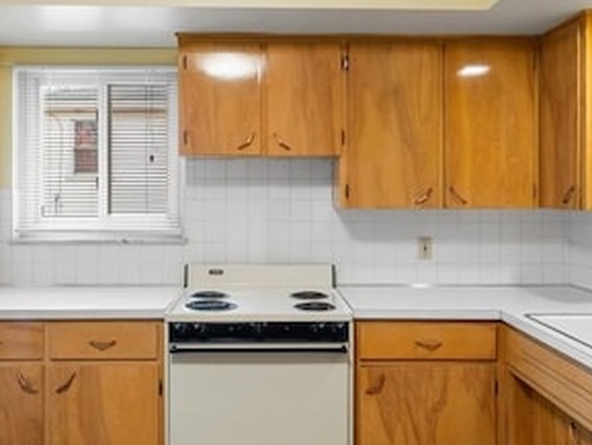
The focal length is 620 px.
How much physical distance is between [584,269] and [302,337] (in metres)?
1.54

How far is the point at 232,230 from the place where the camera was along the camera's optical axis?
3213 mm

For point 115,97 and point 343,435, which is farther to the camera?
point 115,97

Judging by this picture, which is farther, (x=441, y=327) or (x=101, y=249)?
(x=101, y=249)

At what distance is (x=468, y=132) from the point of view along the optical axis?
296 centimetres

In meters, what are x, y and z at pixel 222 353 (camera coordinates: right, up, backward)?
(-0.30, -0.52, -2.51)

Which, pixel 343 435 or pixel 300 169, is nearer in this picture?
pixel 343 435

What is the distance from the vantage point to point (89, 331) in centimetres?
252

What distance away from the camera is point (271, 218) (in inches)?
127

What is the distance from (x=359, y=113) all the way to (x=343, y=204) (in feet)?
1.40

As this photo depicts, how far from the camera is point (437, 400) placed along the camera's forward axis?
262cm

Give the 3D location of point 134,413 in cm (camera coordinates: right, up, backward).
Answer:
(-67, -78, -255)

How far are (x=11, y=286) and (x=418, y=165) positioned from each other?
2.14 meters

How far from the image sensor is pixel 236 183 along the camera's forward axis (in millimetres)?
3202

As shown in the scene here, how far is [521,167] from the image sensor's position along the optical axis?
118 inches

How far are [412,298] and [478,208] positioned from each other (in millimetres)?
587

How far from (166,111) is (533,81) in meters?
1.81

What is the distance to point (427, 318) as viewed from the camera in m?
2.61

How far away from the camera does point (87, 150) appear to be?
126 inches

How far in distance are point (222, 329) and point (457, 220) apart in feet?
4.73

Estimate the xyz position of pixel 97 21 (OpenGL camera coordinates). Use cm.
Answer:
(-86, 87, -261)
